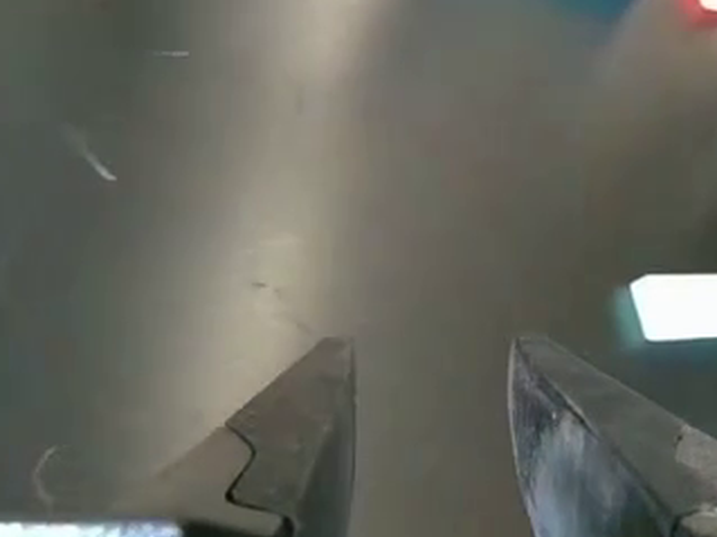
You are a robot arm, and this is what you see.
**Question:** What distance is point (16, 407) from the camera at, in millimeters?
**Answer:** Maybe 252 mm.

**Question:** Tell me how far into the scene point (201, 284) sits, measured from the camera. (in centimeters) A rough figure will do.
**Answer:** Around 29 cm.

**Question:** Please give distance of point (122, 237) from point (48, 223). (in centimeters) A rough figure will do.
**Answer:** approx 3 cm

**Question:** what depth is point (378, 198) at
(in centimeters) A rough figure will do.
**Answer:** 33 cm from the camera.

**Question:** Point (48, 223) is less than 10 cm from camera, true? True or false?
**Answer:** False

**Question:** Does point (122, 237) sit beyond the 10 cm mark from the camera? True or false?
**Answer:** True

